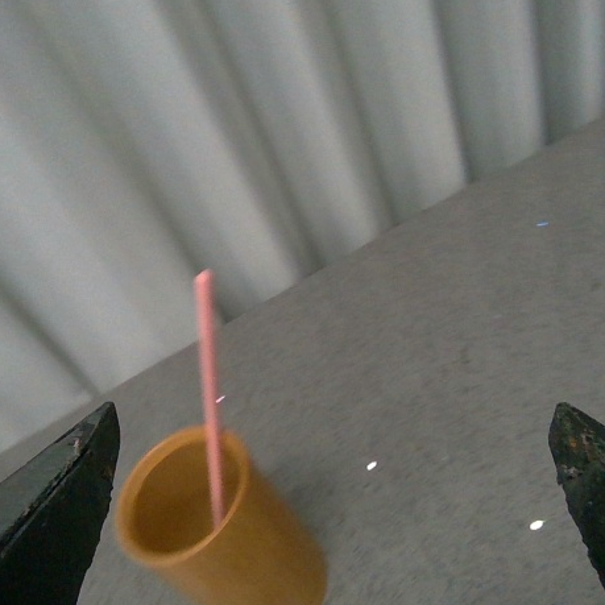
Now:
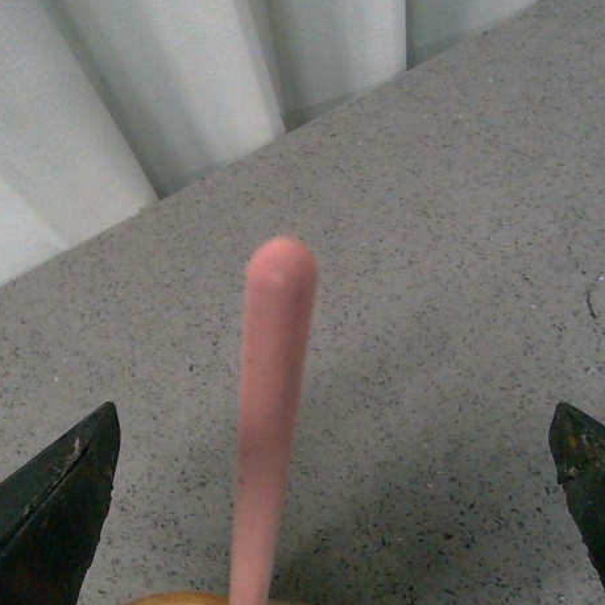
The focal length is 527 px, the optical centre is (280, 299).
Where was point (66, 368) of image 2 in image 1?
[162, 414]
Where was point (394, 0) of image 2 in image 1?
[358, 192]
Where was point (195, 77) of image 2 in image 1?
[241, 246]
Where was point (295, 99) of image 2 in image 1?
[311, 254]
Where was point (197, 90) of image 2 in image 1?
[242, 253]
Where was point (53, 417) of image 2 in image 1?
[153, 440]
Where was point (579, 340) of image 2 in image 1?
[453, 371]
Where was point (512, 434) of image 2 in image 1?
[408, 424]
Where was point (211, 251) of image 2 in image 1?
[249, 343]
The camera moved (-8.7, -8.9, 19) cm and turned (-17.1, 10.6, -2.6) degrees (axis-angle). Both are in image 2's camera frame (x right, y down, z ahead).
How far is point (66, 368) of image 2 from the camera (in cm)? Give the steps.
Match in image 1: (162, 414)
Lens distortion: small
With the camera's turn undone = (162, 414) rotated by (17.1, -10.6, 2.6) degrees = (55, 249)
Disparity in y = 249 - 368 = -119 px
Pixels from centre = 249 - 299 = -50 px
Depth = (focal length * move down - pixels from centre * move ahead) / disparity = (527 * (-8.9) - (-50) * 19) / (-119) = (-4690.3 - (-950)) / (-119) = -3740.3 / (-119) = 31.4 cm
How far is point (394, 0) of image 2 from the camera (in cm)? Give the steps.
Match in image 1: (358, 192)
Lens distortion: small
With the camera's turn undone = (358, 192) rotated by (17.1, -10.6, 2.6) degrees = (272, 16)
Disparity in x = 272 - 394 = -122 px
Pixels from centre = 272 - 280 = -8 px
Depth = (focal length * move right - pixels from centre * move ahead) / disparity = (527 * (-8.7) - (-8) * 19) / (-122) = (-4584.9 - (-152)) / (-122) = -4432.9 / (-122) = 36.3 cm
